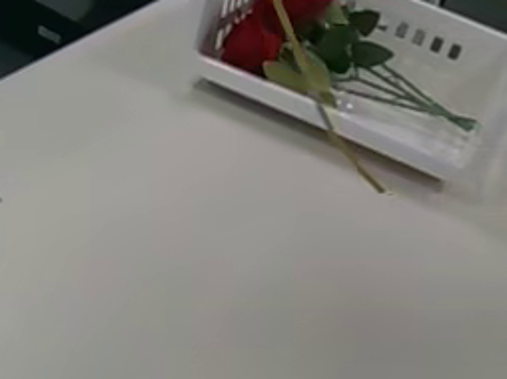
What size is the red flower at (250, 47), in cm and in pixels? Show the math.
Physical size ≈ 6.0 cm
Endpoints: (235, 66), (268, 26)
Size in pixels = √((268 − 235)² + (66 − 26)²) = 52 px
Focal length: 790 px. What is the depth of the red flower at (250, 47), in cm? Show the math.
Depth = focal length × physical size ÷ size in pixels = 790 × 6.0 ÷ 52 = 91.2 cm
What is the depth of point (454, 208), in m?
0.831
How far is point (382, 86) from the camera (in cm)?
98.7
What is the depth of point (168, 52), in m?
0.939
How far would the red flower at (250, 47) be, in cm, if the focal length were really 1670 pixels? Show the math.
Depth = focal length × physical size ÷ size in pixels = 1670 × 6.0 ÷ 52 = 192.7 cm
